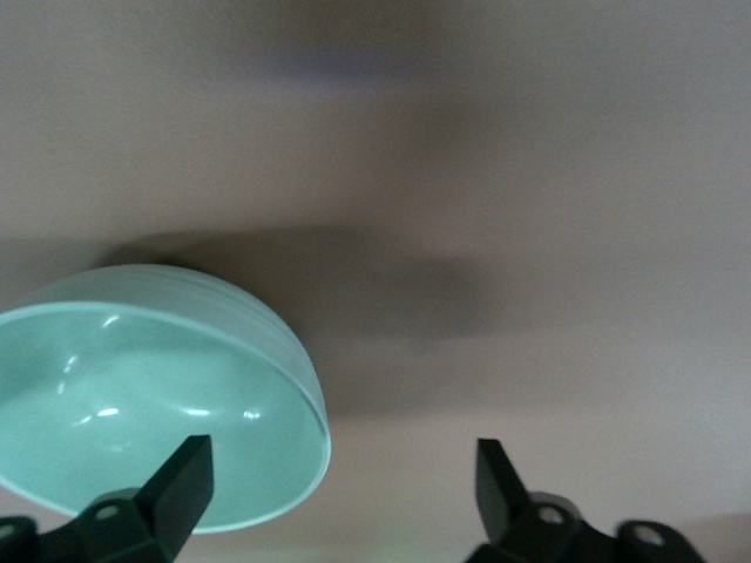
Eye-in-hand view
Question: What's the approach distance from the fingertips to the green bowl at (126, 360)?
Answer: About 5.1cm.

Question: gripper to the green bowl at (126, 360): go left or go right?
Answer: Left.

